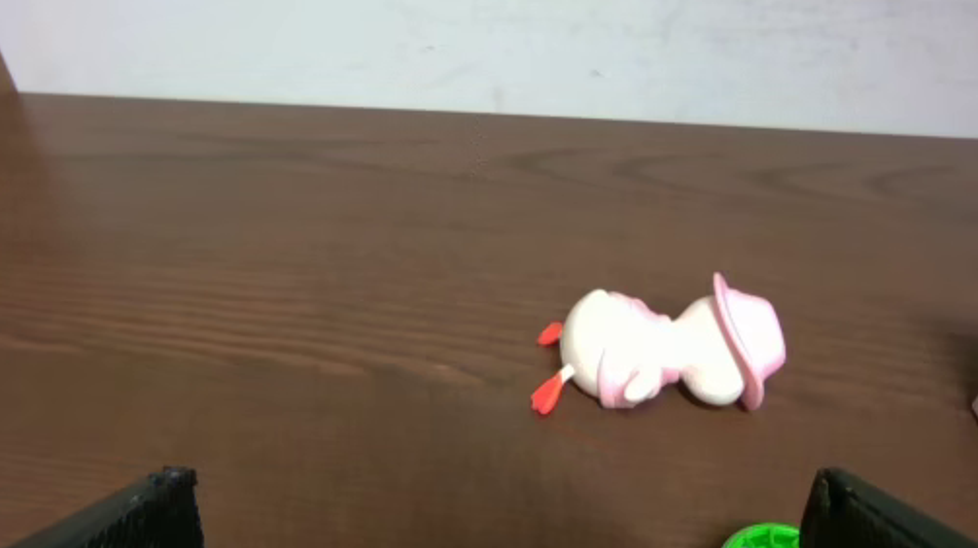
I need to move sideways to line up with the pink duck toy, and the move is 6.6 cm to the right.
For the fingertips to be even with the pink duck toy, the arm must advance 18.3 cm.
